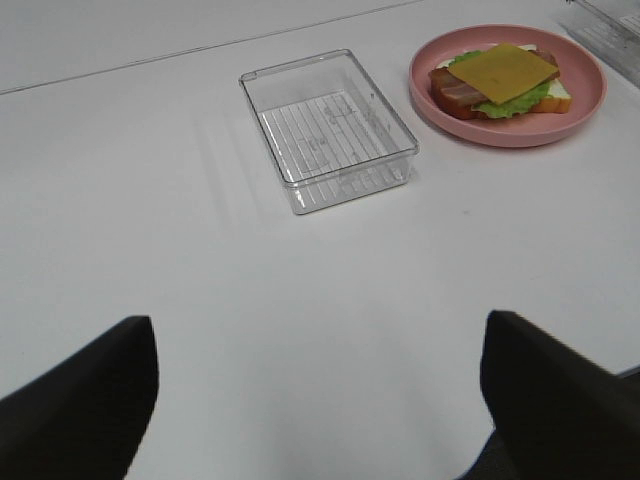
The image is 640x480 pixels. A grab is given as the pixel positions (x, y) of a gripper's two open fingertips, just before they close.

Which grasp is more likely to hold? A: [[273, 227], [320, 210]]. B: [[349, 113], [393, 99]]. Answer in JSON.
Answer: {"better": "B", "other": "slips"}

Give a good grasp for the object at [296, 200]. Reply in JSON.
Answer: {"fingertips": [[254, 154], [278, 148]]}

